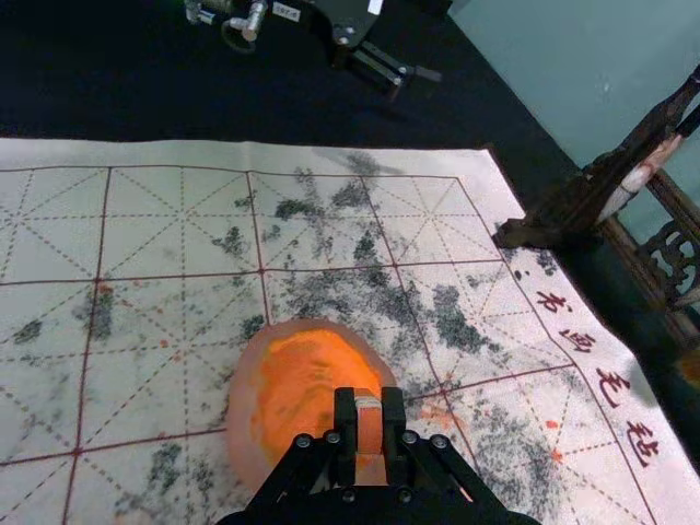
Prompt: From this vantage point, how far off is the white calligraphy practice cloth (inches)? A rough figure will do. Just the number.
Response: 10

